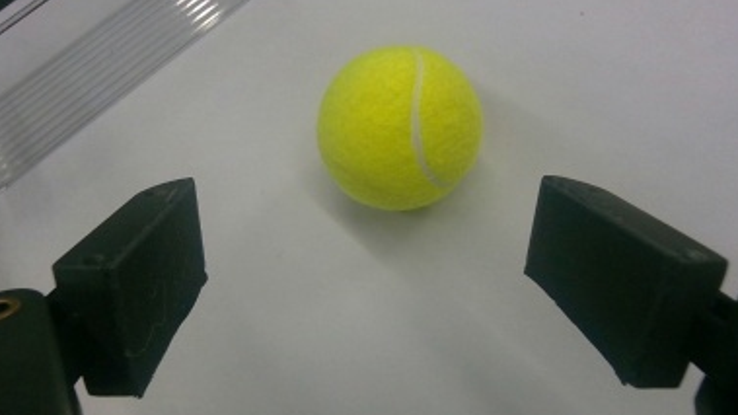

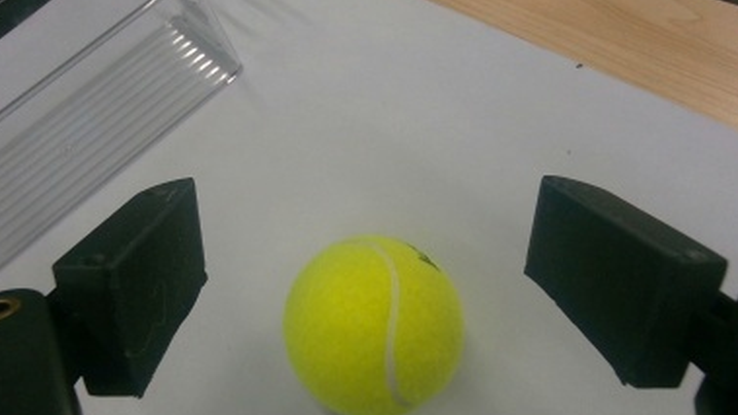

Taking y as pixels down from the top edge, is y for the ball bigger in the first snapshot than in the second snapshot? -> No
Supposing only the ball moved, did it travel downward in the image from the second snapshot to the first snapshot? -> No
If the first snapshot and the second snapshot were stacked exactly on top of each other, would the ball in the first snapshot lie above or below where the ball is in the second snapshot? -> Above
